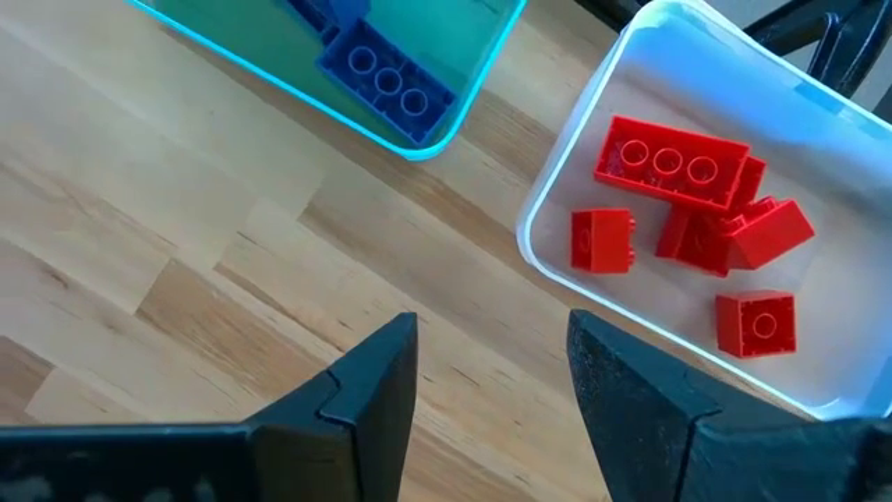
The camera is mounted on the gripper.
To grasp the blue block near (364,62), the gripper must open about 30 mm.
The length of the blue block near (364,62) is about 64 mm.
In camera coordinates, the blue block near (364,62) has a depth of 224 mm.
